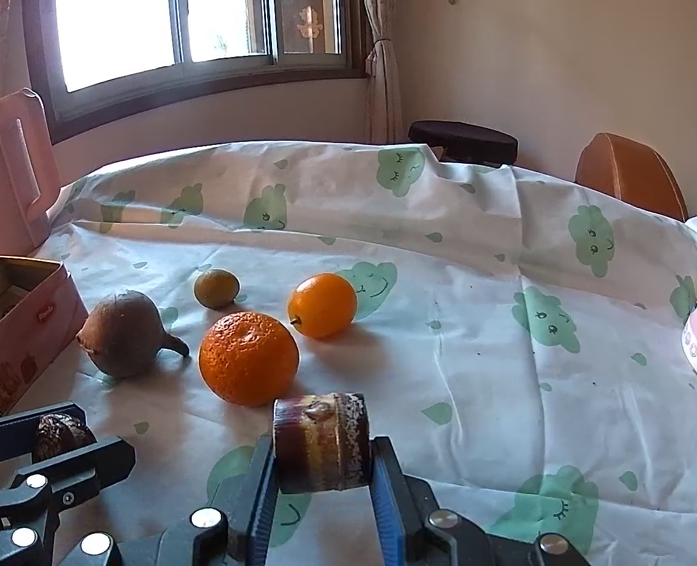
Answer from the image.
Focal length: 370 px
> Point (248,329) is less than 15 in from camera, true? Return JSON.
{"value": true}
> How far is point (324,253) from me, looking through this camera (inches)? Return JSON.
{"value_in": 11.3}
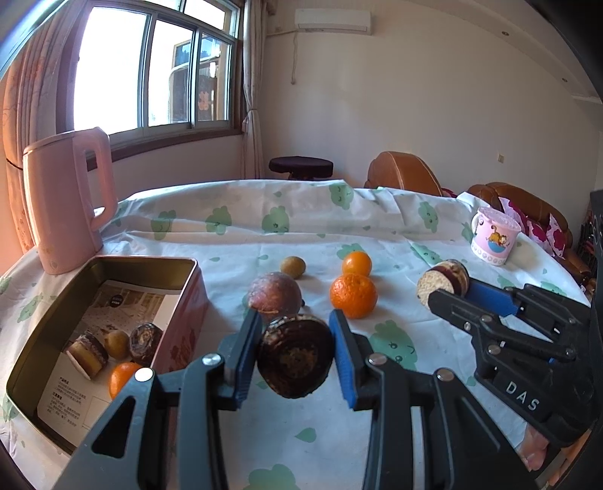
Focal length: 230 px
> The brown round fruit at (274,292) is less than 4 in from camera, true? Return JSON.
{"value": false}
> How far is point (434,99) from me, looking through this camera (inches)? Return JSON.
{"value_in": 66.6}
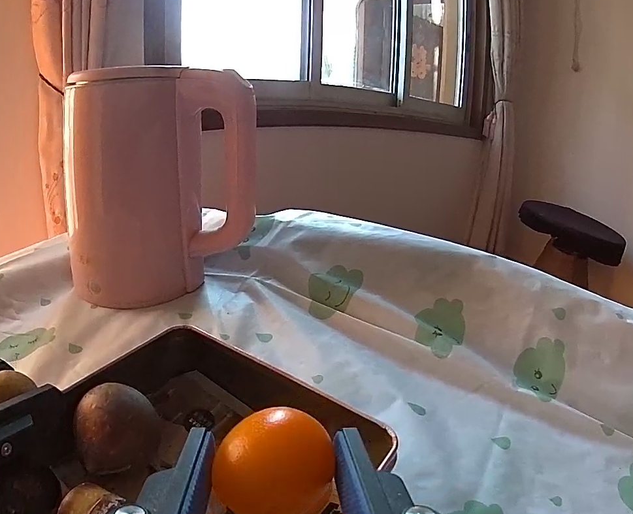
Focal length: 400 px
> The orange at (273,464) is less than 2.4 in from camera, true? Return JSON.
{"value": false}
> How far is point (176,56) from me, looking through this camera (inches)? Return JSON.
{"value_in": 38.7}
